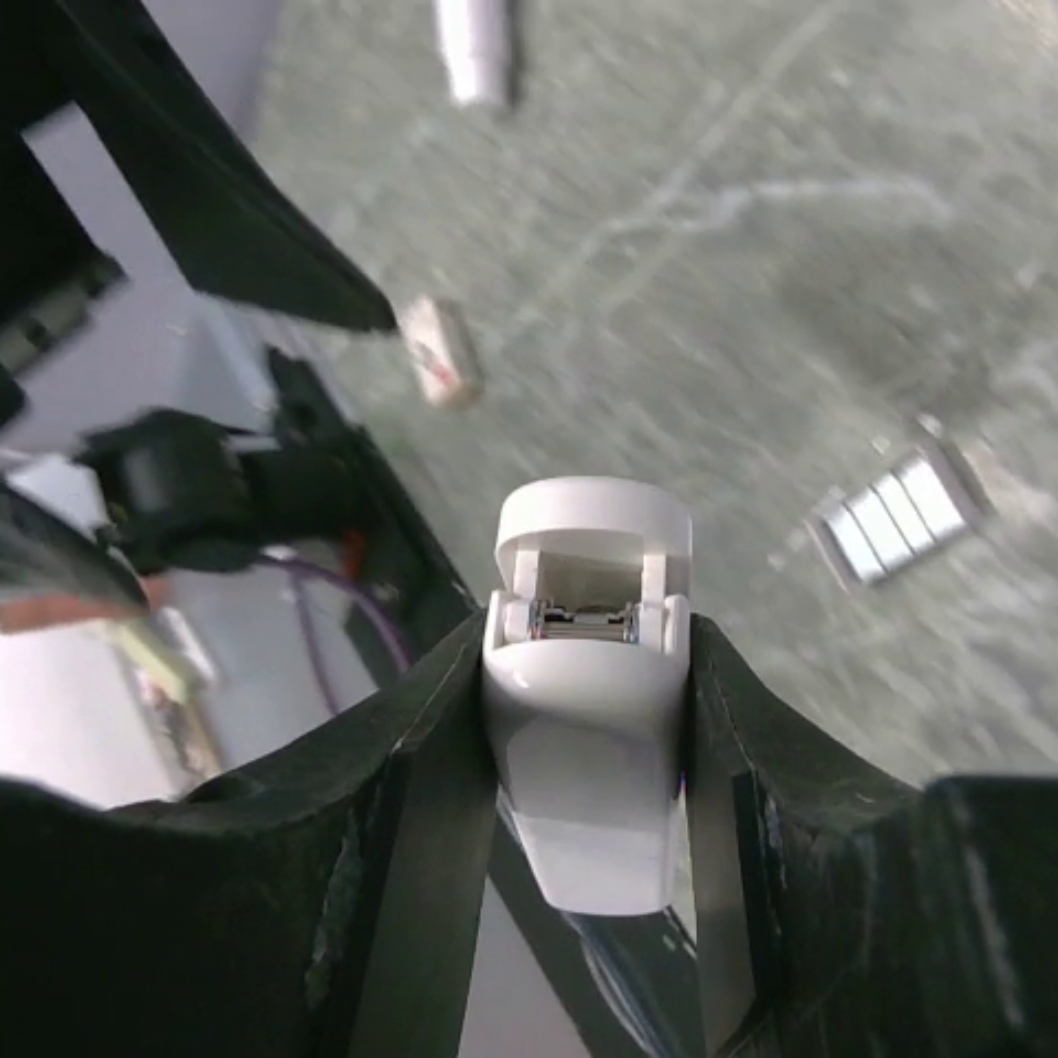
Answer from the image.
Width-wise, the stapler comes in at 2.7 cm.
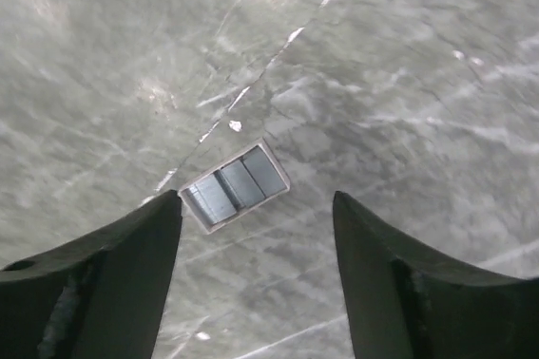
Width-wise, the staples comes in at 3.2 cm.
